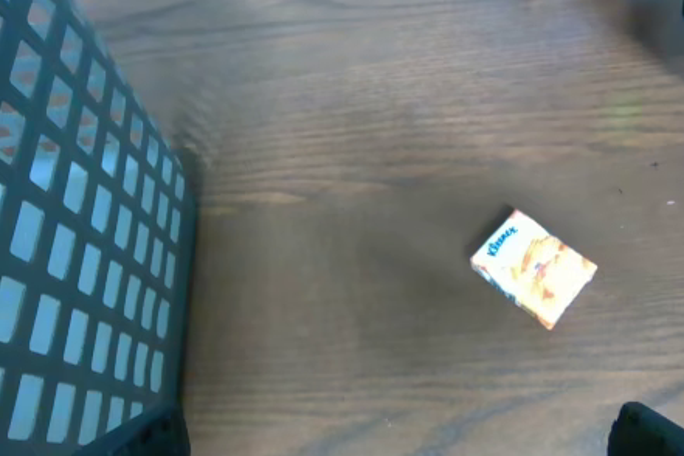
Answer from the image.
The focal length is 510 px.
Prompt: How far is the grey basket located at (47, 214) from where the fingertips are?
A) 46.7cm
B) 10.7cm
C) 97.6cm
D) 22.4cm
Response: D)

